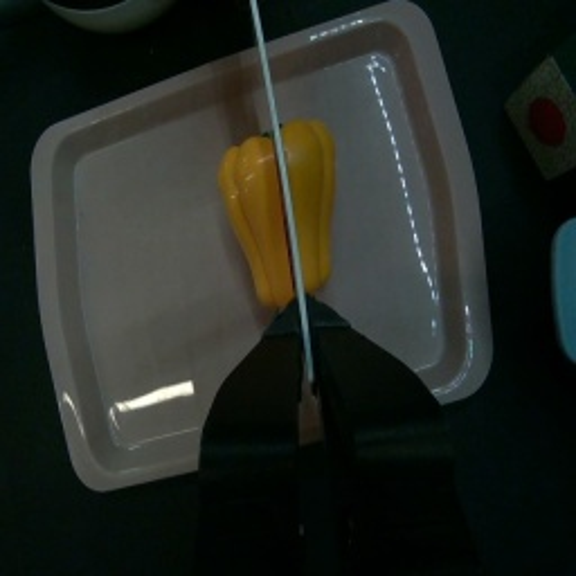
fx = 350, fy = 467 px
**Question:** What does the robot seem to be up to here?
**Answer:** Cutting a pepper on a tray

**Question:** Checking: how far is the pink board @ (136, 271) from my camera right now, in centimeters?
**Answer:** 20.8 cm.

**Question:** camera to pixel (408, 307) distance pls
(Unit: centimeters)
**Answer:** 18.4 cm.

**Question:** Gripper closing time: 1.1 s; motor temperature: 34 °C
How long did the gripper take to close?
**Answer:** 1.1 s

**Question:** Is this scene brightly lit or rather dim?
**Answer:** It is rather dim, with dark surroundings and a few bright reflections on the tray.

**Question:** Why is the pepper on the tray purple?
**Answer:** It isn't purple; the pepper is yellow.

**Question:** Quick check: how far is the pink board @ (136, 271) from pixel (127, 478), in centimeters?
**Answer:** 8.7 cm.

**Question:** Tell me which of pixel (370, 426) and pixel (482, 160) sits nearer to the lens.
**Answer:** Pixel (370, 426).

